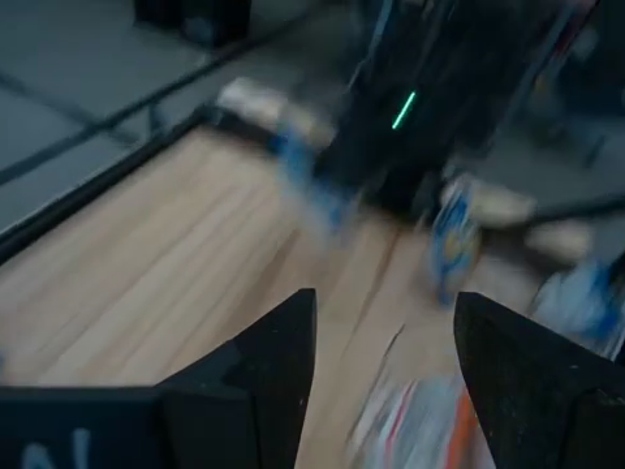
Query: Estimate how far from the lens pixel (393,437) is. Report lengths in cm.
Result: About 36.9 cm from the camera.
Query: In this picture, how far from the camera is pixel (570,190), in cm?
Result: The camera is 257.2 cm from pixel (570,190).
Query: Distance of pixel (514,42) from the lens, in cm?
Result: Depth: 36.0 cm.
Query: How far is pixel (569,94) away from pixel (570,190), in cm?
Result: I get 79.0 cm.
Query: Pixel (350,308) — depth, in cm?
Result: It's 54.6 cm away.
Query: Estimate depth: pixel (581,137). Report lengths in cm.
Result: Maybe 313.1 cm.
